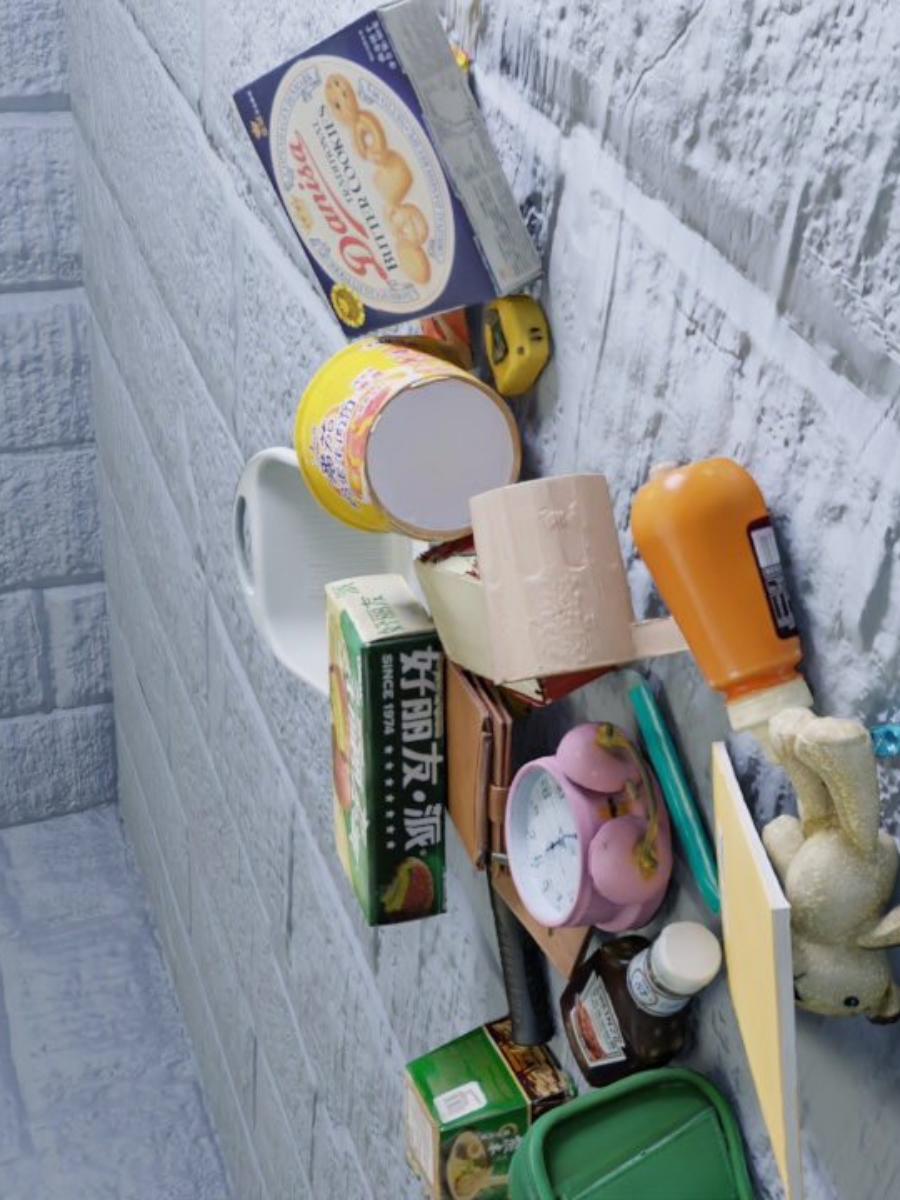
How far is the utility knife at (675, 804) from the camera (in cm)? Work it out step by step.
Opposite edges: (630, 669), (720, 906)
True size parallel to the image plane ≈ 14.6 cm
Size in pixels = √((720 - 630)² + (906 - 669)²) = 254 px
Focal length ≈ 1530 px
Distance = focal length × true size / size in pixels = 1530 × 14.6 / 254 = 87.9 cm
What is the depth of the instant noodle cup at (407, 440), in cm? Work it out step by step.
Opposite edges: (292, 441), (521, 441)
True size parallel to the image plane ≈ 15.1 cm
Size in pixels = 521 - 292 = 229 px
Distance = focal length × true size / size in pixels = 1530 × 15.1 / 229 = 100.9 cm
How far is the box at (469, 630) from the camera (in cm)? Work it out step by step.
Opposite edges: (417, 558), (566, 696)
True size parallel to the image plane ≈ 12.8 cm
Size in pixels = √((566 - 417)² + (696 - 558)²) = 203 px
Distance = focal length × true size / size in pixels = 1530 × 12.8 / 203 = 96.5 cm
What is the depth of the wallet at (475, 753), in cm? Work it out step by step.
Opposite edges: (480, 679), (480, 868)
True size parallel to the image plane ≈ 13.0 cm
Size in pixels = 868 - 679 = 189 px
Distance = focal length × true size / size in pixels = 1530 × 13.0 / 189 = 105.2 cm
